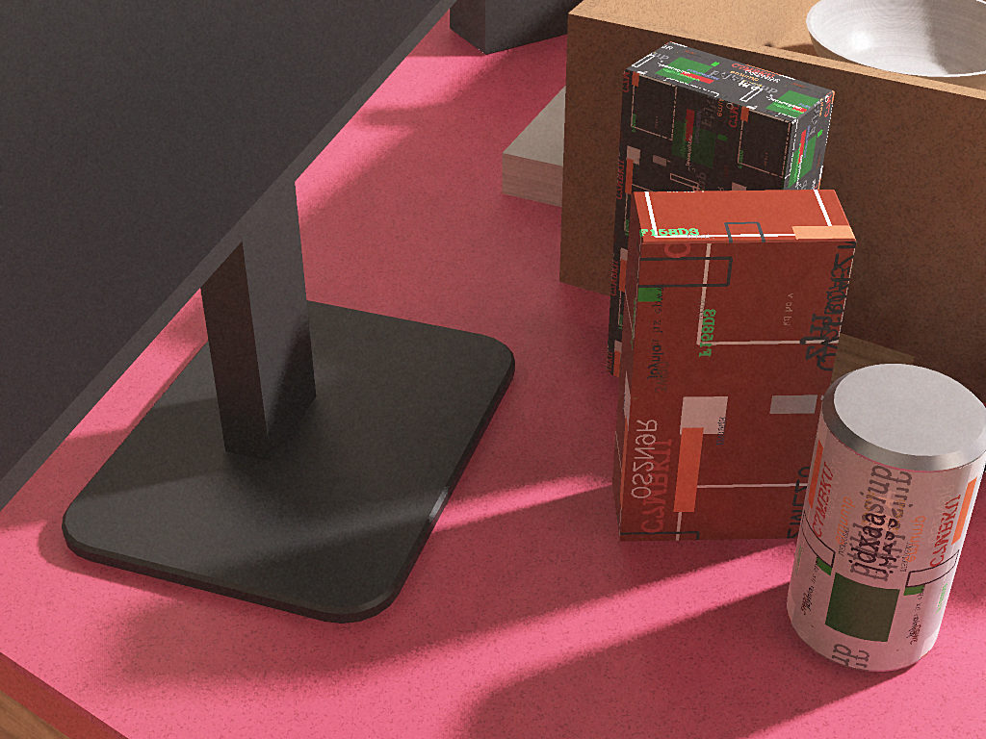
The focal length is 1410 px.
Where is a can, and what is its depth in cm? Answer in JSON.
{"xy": [885, 515], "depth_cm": 54.8}
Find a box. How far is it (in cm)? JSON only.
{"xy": [725, 359], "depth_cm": 60.4}
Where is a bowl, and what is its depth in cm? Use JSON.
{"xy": [905, 37], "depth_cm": 108.0}
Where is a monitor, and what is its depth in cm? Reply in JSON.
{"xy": [139, 227], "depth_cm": 51.6}
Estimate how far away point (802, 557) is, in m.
0.598
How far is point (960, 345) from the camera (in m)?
0.741
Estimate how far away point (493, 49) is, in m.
1.097
